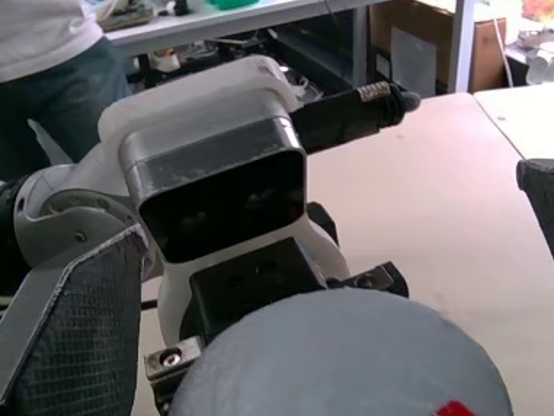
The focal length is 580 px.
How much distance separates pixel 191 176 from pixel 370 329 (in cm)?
6.0

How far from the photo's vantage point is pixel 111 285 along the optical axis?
91 millimetres

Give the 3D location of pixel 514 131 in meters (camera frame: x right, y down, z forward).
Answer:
(0.224, -0.073, 0.540)

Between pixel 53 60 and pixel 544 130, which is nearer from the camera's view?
pixel 544 130

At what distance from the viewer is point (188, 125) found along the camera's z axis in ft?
0.459

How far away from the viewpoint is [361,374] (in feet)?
0.256

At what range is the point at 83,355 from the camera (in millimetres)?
77

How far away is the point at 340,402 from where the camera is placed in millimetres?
76

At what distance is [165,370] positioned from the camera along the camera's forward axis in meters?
0.131

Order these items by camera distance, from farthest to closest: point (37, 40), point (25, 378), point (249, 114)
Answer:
1. point (37, 40)
2. point (249, 114)
3. point (25, 378)

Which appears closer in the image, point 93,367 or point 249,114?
point 93,367

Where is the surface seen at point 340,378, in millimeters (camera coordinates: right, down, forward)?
(9, 23, 78)

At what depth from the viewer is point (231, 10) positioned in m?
1.333

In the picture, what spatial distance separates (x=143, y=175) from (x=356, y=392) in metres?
0.076

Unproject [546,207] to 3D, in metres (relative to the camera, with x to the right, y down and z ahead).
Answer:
(0.045, 0.000, 0.096)

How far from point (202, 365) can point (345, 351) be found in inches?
0.86

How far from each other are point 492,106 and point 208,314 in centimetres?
54.3

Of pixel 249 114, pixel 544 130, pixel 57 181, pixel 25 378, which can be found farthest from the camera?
pixel 544 130

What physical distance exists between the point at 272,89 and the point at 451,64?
132.6cm

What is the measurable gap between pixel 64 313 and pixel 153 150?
0.068 metres

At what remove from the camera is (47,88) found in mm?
979

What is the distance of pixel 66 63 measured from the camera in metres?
0.977

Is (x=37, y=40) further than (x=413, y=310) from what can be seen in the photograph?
Yes
